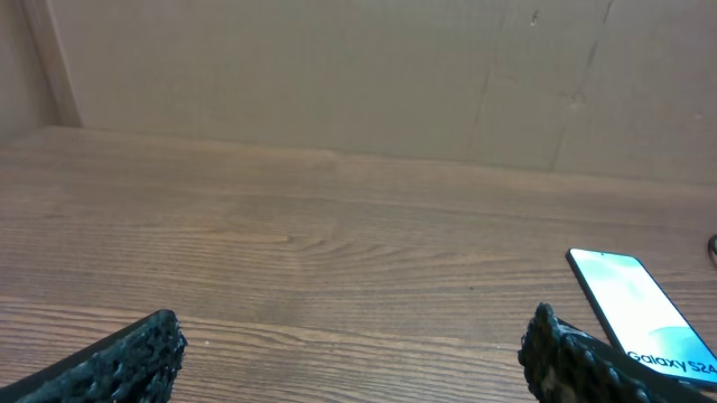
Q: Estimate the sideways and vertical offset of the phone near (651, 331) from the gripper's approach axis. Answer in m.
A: Right by 0.255 metres and down by 0.168 metres
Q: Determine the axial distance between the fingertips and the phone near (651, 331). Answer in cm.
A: Roughly 16.2 centimetres
